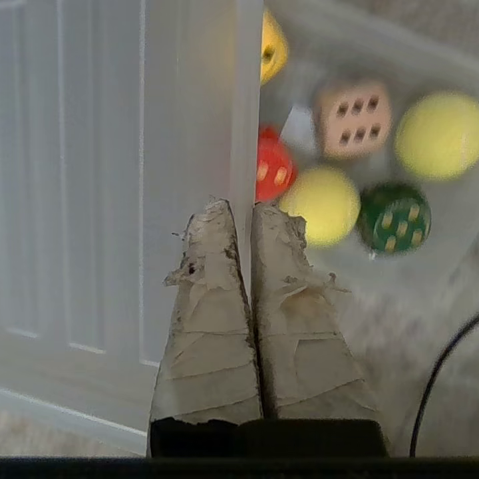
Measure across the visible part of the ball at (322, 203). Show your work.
Real size ≈ 6.4 cm
Edge pixels: (299, 174), (347, 234)
Apparent size = √((347 - 299)² + (234 - 174)²) = 77 px
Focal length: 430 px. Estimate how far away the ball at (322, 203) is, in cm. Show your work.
Distance from the camera = focal length · real size / apparent size = 430 · 6.4 / 77 = 35.7 cm
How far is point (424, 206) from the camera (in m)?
0.36
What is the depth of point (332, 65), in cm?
35.1
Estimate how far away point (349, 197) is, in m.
0.36
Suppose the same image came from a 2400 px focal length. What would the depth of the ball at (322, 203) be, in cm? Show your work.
Distance from the camera = focal length · real size / apparent size = 2400 · 6.4 / 77 = 199.5 cm
